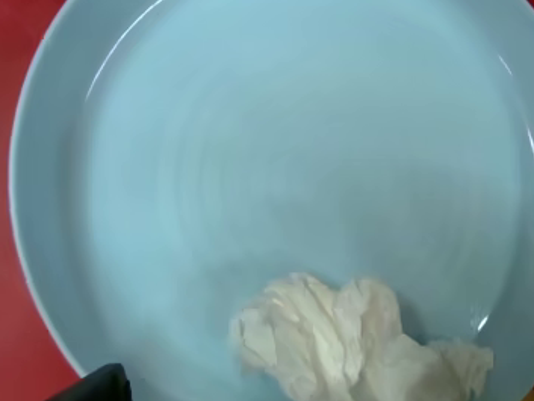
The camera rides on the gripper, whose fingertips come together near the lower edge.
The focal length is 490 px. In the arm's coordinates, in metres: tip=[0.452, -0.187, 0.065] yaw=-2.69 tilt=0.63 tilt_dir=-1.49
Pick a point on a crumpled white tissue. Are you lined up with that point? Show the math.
Crumpled white tissue: at (362, 374)
Where the gripper would land if lowered straight down: (299, 359)
Gap right in the picture ≈ 0.016 m
Gap up in the picture ≈ -0.004 m
Picture right, in the arm's axes = (cos(yaw), sin(yaw)) = (cos(-2.69), sin(-2.69)) = (-0.900, -0.436)
Picture up, in the arm's axes = (-sin(yaw), cos(yaw)) = (0.436, -0.900)
Move = gap right * picture right + gap up * picture up = 0.016 * (-0.900, -0.436) + (-0.004) * (0.436, -0.900) = (-0.016, -0.003) m
New position = tip + move = (0.452, -0.187) + (-0.016, -0.003) = (0.436, -0.190) m
Distance to move = sqrt((-0.016)^2 + (-0.003)^2) = 0.016 m
Lined up (within 0.02 m)? 0.016 < 0.02, so yes
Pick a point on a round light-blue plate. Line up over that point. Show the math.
Round light-blue plate: at (233, 139)
Where the gripper would land if lowered straight down: (299, 359)
Gap right in the picture ≈ -0.018 m
Gap up in the picture ≈ 0.066 m
Picture right, in the arm's axes = (cos(yaw), sin(yaw)) = (cos(-2.69), sin(-2.69)) = (-0.900, -0.436)
Picture up, in the arm's axes = (-sin(yaw), cos(yaw)) = (0.436, -0.900)
Move = gap right * picture right + gap up * picture up = -0.018 * (-0.900, -0.436) + 0.066 * (0.436, -0.900) = (0.045, -0.052) m
New position = tip + move = (0.452, -0.187) + (0.045, -0.052) = (0.497, -0.239) m
Distance to move = sqrt(0.045^2 + (-0.052)^2) = 0.069 m
Lined up to begin with (within 0.02 m)? 0.069 >= 0.02, so no
